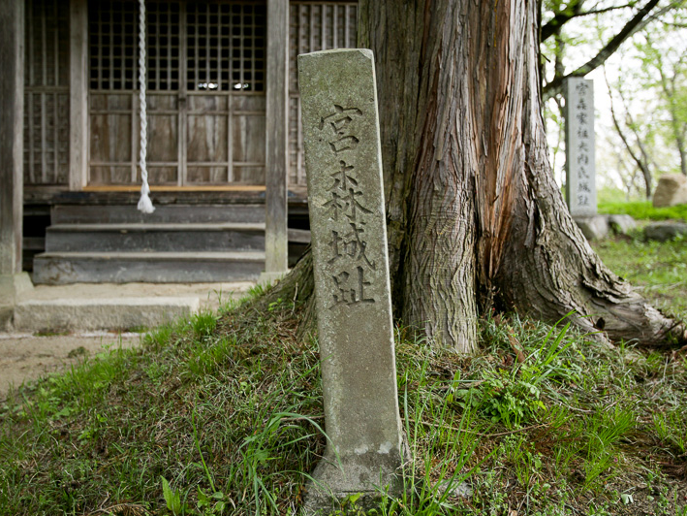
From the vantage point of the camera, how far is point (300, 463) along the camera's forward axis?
208 centimetres

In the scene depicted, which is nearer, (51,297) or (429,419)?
(429,419)

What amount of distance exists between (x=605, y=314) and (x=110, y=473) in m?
2.75

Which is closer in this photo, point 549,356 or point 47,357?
point 549,356

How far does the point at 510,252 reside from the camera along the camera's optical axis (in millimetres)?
3065

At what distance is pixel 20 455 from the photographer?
2.62 meters

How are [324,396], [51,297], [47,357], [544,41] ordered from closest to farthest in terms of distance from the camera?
[324,396] < [47,357] < [51,297] < [544,41]

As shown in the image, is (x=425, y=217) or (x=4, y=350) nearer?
(x=425, y=217)

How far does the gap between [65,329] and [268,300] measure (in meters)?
2.90

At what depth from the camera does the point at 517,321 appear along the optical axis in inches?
114

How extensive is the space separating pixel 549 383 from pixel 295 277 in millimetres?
1556

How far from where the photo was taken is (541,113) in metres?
3.18

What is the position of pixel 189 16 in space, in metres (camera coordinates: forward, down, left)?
(7.72, -3.51, 2.24)

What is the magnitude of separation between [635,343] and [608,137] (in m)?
24.2

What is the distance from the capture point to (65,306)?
510 centimetres

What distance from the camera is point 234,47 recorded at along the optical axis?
7.69 metres

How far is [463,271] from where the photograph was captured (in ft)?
9.12

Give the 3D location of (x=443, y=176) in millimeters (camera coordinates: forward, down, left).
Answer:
(2734, -421, -513)

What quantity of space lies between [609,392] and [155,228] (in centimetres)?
553

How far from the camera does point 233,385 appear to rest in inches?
101

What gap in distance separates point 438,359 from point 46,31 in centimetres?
754

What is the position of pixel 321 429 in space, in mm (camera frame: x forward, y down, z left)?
(2041, 656, 86)

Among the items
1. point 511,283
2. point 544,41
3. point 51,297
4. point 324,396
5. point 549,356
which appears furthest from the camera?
point 544,41
